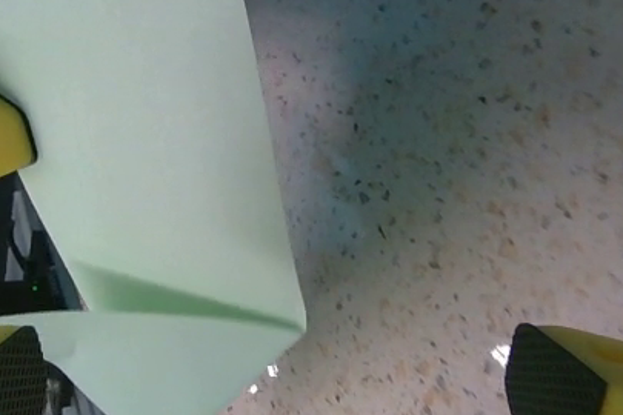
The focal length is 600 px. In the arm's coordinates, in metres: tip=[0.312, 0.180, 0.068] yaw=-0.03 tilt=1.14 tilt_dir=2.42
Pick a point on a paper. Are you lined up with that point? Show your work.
Paper: pixel (128, 63)
Going straight down, the gripper lands at: (535, 321)
Error right in the image: about -0.025 m
Error up in the image: about 0.050 m
Image right, in the arm's axes = (cos(yaw), sin(yaw)) = (cos(-0.03), sin(-0.03)) = (1.000, -0.030)
Image up, in the arm's axes = (-sin(yaw), cos(yaw)) = (0.030, 1.000)
Move = error right * image right + error up * image up = -0.025 * (1.000, -0.030) + 0.050 * (0.030, 1.000) = (-0.024, 0.051) m
New position = tip + move = (0.312, 0.180) + (-0.024, 0.051) = (0.288, 0.231) m
Length of the move = sqrt((-0.024)^2 + 0.051^2) = 0.056 m
Lined up (within 0.02 m)? 0.056 >= 0.02, so no
